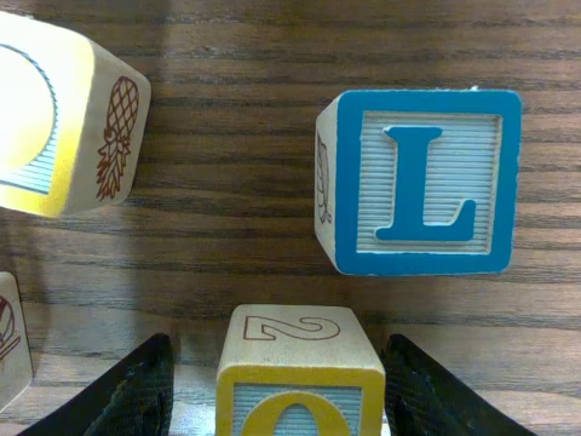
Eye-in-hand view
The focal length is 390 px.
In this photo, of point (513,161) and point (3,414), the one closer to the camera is point (513,161).
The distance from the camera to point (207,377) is 9.9 cm.
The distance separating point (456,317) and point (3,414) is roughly 11.9 cm.
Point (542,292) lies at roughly 10.1 cm from the camera.
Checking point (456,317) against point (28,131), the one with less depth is point (28,131).
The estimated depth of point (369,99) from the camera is 6.1 cm.
